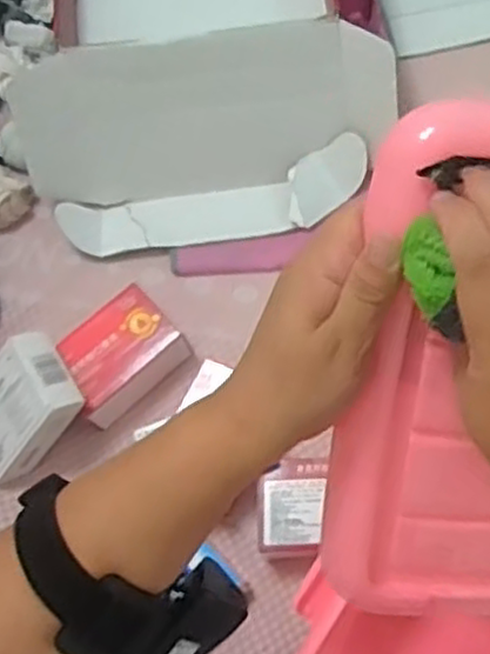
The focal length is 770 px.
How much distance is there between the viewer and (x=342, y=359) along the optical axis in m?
0.323

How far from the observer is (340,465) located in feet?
1.221

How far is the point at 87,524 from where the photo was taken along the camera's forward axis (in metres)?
0.348

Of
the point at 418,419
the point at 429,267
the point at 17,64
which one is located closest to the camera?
the point at 429,267

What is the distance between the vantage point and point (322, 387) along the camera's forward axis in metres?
0.325

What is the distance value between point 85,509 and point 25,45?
3.204 ft

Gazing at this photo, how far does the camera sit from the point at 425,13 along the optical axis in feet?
3.706

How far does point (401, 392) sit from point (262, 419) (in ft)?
0.213

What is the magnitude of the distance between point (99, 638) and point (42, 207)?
2.582 ft

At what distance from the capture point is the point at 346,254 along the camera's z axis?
329mm

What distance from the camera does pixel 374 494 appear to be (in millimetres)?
369

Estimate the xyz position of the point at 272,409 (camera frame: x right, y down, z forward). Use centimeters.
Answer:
(1.2, 3.4, 33.3)

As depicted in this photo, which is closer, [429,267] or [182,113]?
[429,267]

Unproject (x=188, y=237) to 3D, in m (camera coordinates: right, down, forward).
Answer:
(-0.072, -0.121, 1.029)

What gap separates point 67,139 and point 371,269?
2.471ft

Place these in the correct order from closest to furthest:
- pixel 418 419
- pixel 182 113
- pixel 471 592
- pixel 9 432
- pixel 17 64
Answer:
pixel 418 419 < pixel 471 592 < pixel 9 432 < pixel 182 113 < pixel 17 64

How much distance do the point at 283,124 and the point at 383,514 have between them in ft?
2.287

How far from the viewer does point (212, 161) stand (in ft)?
3.306

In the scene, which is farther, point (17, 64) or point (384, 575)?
point (17, 64)

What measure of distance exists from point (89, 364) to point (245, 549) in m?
0.269

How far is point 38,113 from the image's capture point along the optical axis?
38.25 inches

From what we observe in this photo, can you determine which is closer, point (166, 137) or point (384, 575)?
point (384, 575)

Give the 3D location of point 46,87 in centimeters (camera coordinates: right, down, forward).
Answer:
(-23.9, -29.3, 94.9)
